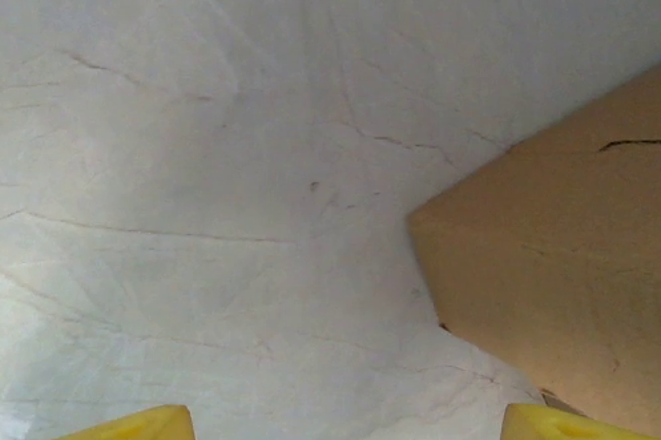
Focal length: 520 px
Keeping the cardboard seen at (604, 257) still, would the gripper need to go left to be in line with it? no
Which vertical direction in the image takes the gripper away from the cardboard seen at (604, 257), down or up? down
